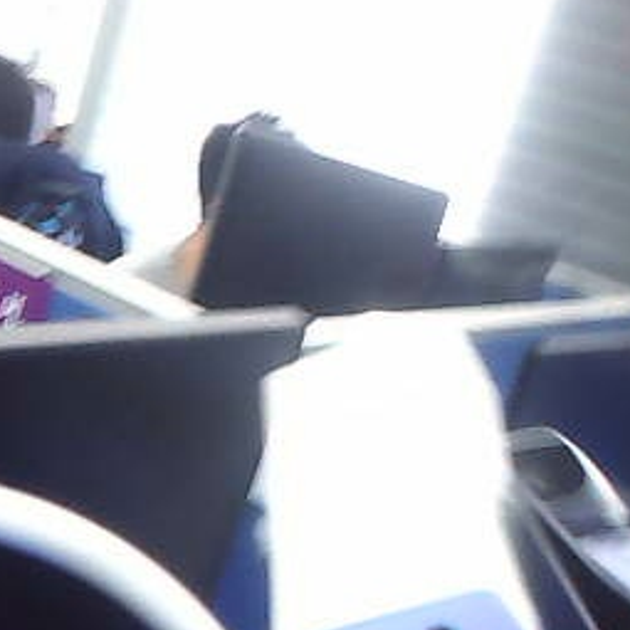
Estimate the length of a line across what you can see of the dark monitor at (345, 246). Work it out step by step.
True span: about 27.9 cm
Opposite edges: (214, 213), (430, 268)
Span in pixels = sqrt((430 - 214)^2 + (268 - 213)^2) = 223 px
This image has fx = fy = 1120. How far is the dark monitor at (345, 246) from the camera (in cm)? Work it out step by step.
Depth = focal length * true span / span in pixels = 1120 * 27.9 / 223 = 140.1 cm
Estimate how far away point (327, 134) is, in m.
2.228
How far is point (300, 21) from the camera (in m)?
2.259
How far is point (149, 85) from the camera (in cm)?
241.1
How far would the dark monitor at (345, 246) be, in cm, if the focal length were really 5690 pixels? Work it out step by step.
Depth = focal length * true span / span in pixels = 5690 * 27.9 / 223 = 711.9 cm
